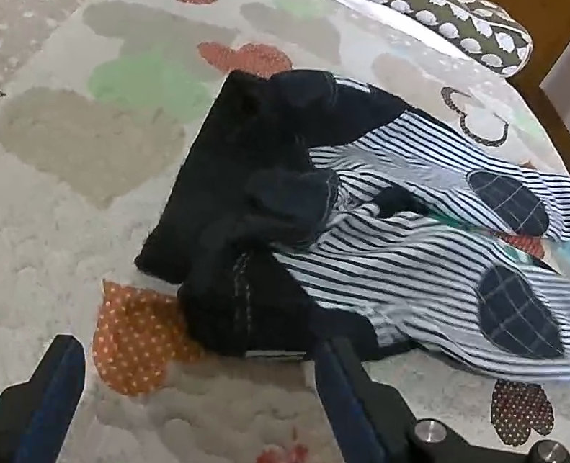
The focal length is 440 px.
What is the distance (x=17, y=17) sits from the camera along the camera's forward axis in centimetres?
29.2

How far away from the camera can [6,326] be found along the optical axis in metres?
0.164

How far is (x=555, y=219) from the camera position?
41.3 centimetres

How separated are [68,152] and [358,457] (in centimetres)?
23.1

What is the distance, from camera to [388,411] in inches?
3.35

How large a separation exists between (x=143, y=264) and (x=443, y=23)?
0.694 meters

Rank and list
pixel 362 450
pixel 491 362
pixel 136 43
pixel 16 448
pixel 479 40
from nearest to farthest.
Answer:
pixel 16 448 < pixel 362 450 < pixel 491 362 < pixel 136 43 < pixel 479 40

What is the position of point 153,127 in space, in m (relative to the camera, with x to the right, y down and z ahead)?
(-0.085, -0.069, 0.279)

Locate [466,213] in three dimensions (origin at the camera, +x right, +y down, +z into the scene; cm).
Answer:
(14.9, -1.4, 34.1)

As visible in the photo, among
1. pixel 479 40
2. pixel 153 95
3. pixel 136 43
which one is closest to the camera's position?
pixel 153 95

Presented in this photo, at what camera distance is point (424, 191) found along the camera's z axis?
32.5 cm

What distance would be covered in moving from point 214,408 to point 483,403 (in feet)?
0.579

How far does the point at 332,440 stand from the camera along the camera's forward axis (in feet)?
0.648

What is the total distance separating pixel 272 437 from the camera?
18.6 cm

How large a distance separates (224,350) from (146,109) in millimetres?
178

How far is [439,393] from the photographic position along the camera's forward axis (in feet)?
0.791

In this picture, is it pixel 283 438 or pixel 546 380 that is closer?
pixel 283 438

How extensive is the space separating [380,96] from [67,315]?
0.273 m

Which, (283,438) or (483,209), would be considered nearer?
(283,438)

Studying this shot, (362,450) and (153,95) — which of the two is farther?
(153,95)

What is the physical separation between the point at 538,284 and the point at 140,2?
0.443 m

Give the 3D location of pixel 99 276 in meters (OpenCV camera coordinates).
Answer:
(-0.088, 0.022, 0.198)

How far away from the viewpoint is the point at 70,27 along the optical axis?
315 millimetres
